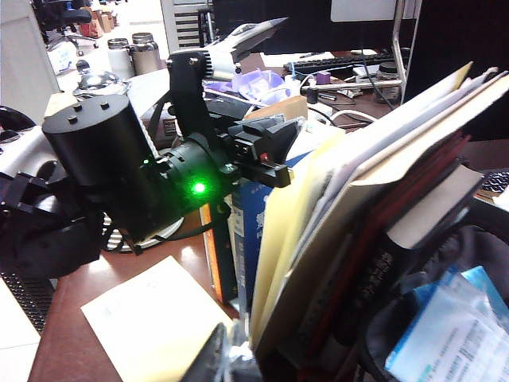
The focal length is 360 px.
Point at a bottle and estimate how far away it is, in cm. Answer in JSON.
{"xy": [119, 57], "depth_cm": 93.3}
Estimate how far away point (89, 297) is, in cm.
52.5
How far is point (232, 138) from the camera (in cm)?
30.9
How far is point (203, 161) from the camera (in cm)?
30.0
